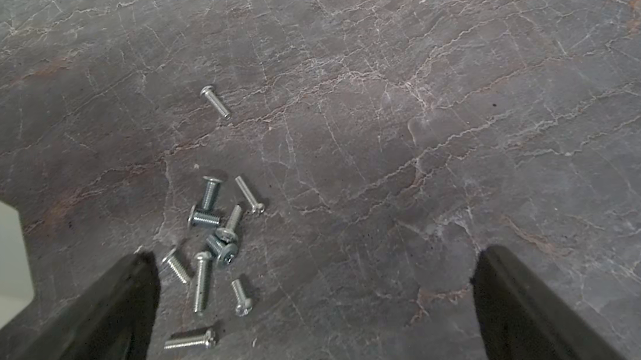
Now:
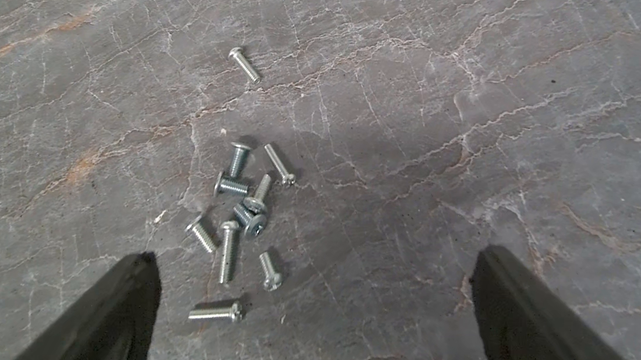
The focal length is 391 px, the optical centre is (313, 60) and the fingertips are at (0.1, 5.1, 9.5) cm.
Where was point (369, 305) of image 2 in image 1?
[334, 322]
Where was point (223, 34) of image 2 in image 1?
[195, 74]
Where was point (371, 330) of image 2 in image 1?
[336, 345]
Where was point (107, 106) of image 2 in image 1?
[84, 148]
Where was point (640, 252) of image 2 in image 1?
[572, 256]
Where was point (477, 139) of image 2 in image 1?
[429, 161]
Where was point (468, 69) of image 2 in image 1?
[420, 97]
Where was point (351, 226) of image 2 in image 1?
[316, 249]
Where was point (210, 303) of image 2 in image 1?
[185, 332]
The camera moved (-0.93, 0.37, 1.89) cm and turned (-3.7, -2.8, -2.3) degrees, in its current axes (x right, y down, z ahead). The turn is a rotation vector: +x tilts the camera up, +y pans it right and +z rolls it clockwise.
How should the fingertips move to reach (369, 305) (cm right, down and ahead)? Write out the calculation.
Match in image 1: (334, 322)
Lens distortion: small
Without the rotation = (334, 322) rotated by (3.7, 2.8, 2.3) degrees = (342, 289)
Disparity in x = 342 - 369 = -27 px
Pixels from centre = 342 - 313 = 29 px
Depth = (focal length · move right - pixels from centre · move ahead) / disparity = (391 · (-0.93) - 29 · 1.89) / (-27) = (-363.63 - 54.81) / (-27) = -418.44 / (-27) = 15.5 cm
Right of the camera ≈ 2.2 cm
Down from the camera ≈ 9.1 cm
Offset = (right, down, depth) - fingertips = (2.2, 9.1, 15.5) - (0.1, 5.1, 9.5) = (2.1, 4.0, 6.0) cm
Between the fingers? no
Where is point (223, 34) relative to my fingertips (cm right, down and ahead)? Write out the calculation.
Match in image 1: (195, 74)
Lens distortion: small, but non-square pixels can throw off triangulation
Depth ≈ 24.0 cm
Right of the camera = (x - centre x) · depth / focal length = (223 - 313) · 24.0 / 391 = -5.5 cm
Down from the camera = (y - centre y) · depth / focal length = (34 - 60) · 24.0 / 391 = -1.6 cm
Offset = (right, down, depth) - fingertips = (-5.5, -1.6, 24.0) - (0.1, 5.1, 9.5) = (-5.6, -6.7, 14.5) cm
Between the fingers? no
